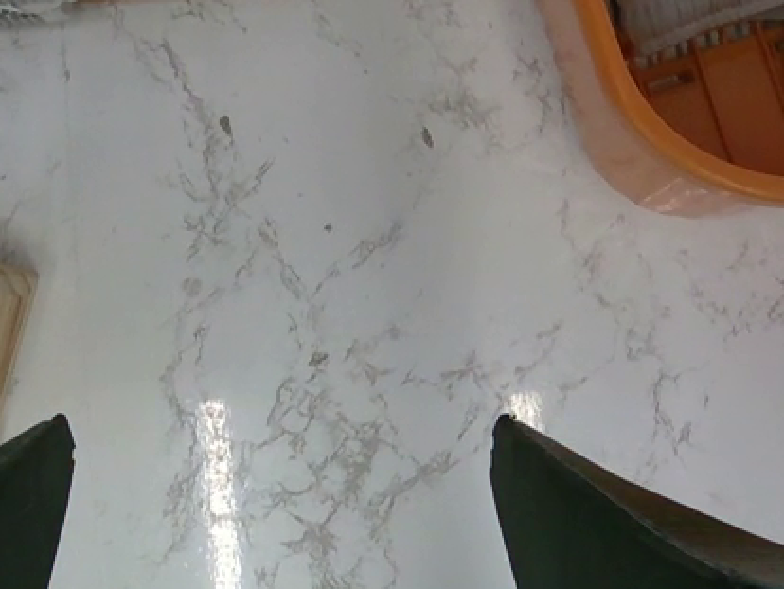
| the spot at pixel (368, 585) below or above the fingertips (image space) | Below. |
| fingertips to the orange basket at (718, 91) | 37.2 centimeters. |
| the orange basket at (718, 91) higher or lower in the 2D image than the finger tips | Higher. |
